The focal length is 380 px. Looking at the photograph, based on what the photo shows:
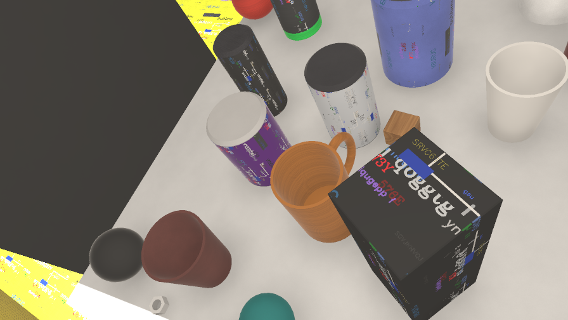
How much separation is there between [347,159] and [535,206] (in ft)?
0.63

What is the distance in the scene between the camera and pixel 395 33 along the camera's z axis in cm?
42.1

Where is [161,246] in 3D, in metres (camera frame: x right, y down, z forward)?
(-0.138, 0.097, 0.431)

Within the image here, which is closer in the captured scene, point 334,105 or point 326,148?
point 326,148

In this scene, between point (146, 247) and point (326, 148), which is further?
point (146, 247)

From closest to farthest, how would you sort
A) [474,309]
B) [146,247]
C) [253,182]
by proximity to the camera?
[474,309]
[146,247]
[253,182]

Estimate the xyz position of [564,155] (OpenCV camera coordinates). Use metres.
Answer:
(0.288, -0.004, 0.393)

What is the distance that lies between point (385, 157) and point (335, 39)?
1.286 ft

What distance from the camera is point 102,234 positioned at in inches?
18.54

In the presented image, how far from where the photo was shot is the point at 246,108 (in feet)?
1.39

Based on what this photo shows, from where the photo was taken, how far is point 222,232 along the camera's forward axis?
1.595 feet

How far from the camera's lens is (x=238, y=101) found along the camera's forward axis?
1.423ft

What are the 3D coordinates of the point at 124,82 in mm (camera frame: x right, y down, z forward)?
(-364, -177, 872)

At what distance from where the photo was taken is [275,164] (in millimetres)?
385

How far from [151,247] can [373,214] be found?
285 millimetres

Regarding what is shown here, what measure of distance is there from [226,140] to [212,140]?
2.0 cm

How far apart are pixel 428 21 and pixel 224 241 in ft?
1.13

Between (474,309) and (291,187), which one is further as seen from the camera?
(291,187)

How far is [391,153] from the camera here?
0.24 meters

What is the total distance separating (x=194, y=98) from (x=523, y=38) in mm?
474

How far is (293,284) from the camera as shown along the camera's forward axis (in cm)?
42.3

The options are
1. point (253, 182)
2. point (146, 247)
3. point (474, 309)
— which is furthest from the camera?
point (253, 182)

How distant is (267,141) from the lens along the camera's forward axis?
428 mm
